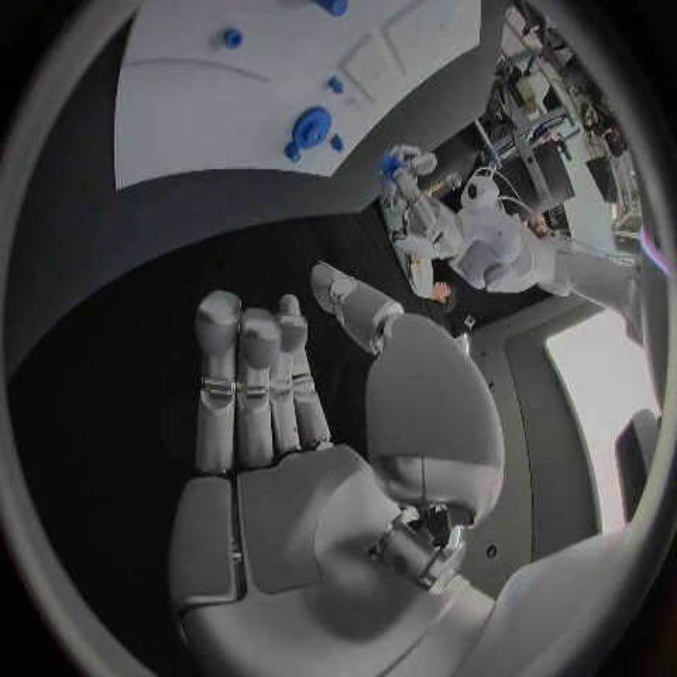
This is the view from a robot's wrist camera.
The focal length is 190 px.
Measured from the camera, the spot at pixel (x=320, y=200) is 461 mm away.
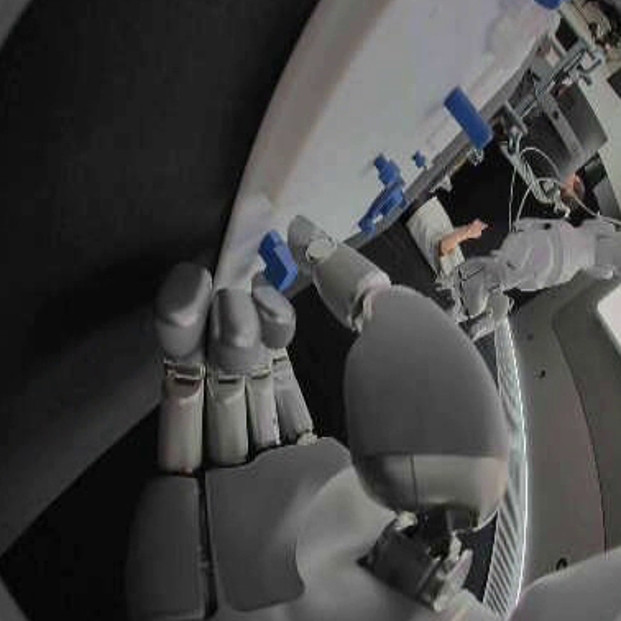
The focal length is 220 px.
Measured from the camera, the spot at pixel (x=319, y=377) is 728 mm away.
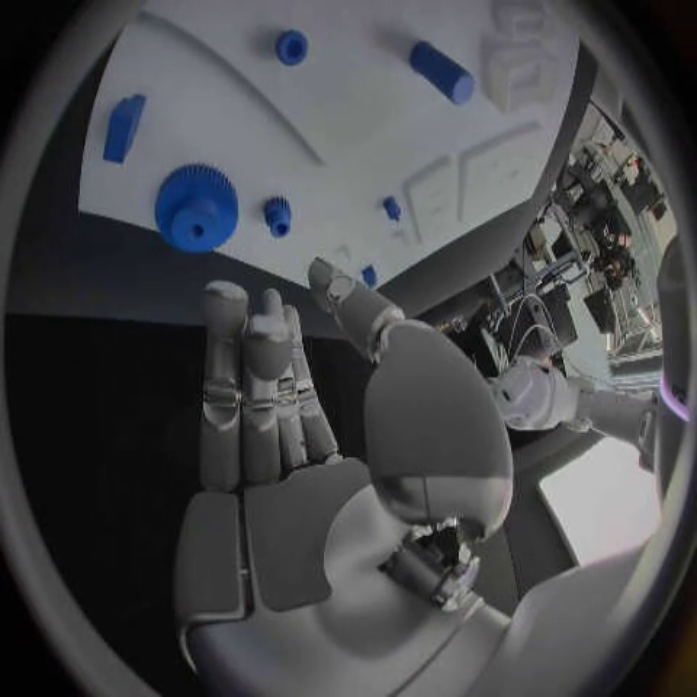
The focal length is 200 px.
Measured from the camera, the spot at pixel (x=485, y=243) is 332 mm away.
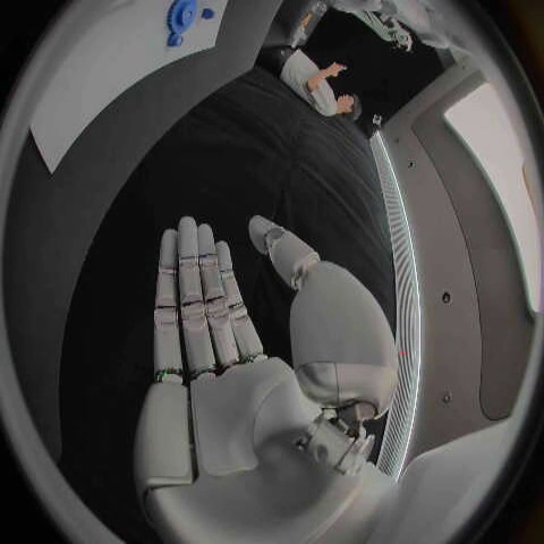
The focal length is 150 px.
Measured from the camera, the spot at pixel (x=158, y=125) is 211 mm away.
